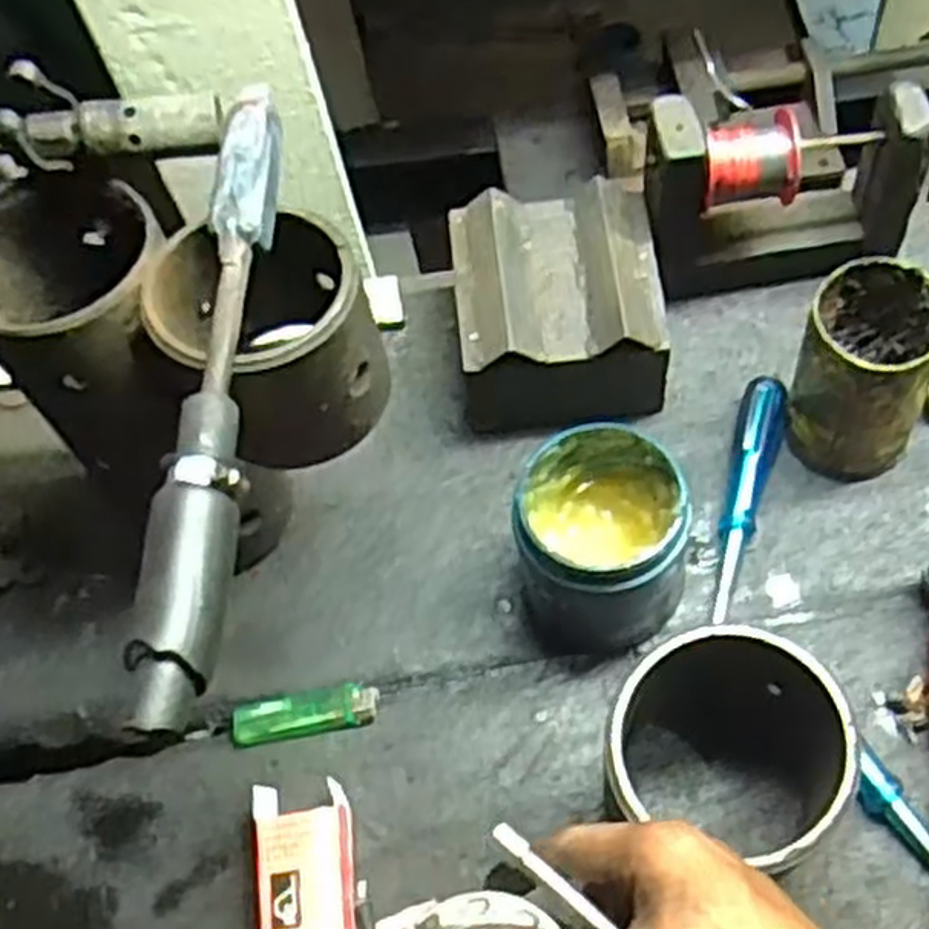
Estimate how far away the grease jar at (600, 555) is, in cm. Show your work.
Endpoints: (600, 422), (600, 659)
True size ≈ 12.9 cm
Size in pixels = 659 - 422 = 237 px
Focal length ≈ 1070 px
Depth = focal length · true size / size in pixels = 1070 · 12.9 / 237 = 58.2 cm
